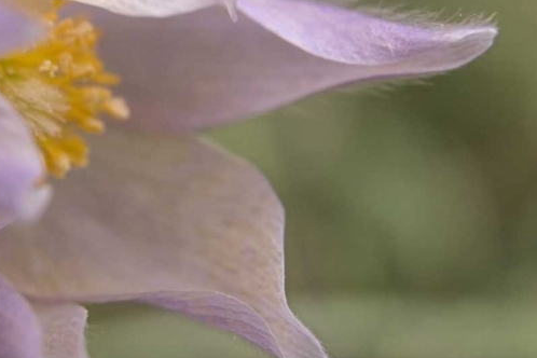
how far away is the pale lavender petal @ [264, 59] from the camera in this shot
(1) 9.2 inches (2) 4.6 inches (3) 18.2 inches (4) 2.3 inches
2
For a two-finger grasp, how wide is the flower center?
0.4 inches
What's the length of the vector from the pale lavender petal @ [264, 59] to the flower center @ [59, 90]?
0.6 inches
